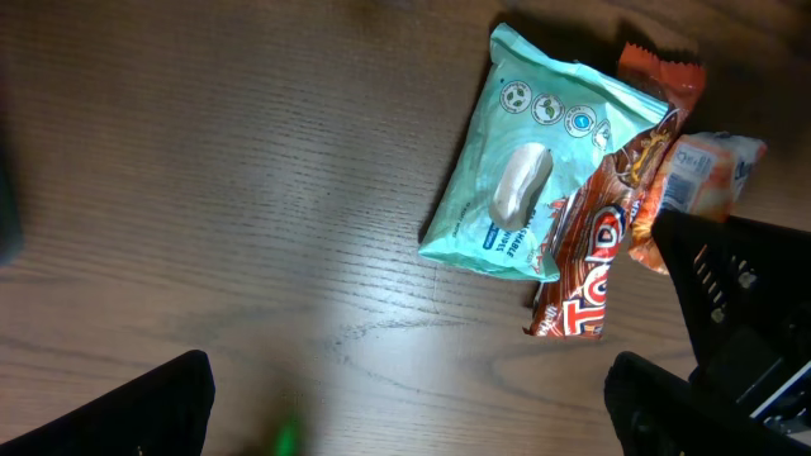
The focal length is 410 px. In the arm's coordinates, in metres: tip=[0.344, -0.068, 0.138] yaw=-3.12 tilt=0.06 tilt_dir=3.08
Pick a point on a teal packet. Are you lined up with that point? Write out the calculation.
Teal packet: pixel (559, 114)
Going straight down, the gripper lands at: (390, 170)
Offset right in the picture ≈ 0.073 m
Offset up in the picture ≈ 0.038 m
Picture right, in the arm's axes = (cos(yaw), sin(yaw)) = (cos(-3.12), sin(-3.12)) = (-1.000, -0.022)
Picture up, in the arm's axes = (-sin(yaw), cos(yaw)) = (0.022, -1.000)
Move = offset right × picture right + offset up × picture up = 0.073 × (-1.000, -0.022) + 0.038 × (0.022, -1.000) = (-0.072, -0.040) m
Goal = tip + move = (0.344, -0.068) + (-0.072, -0.040) = (0.272, -0.108) m
Length of the move = √((-0.072)² + (-0.040)²) = 0.082 m
Lined up (within 0.02 m)? 0.082 ≥ 0.02, so no
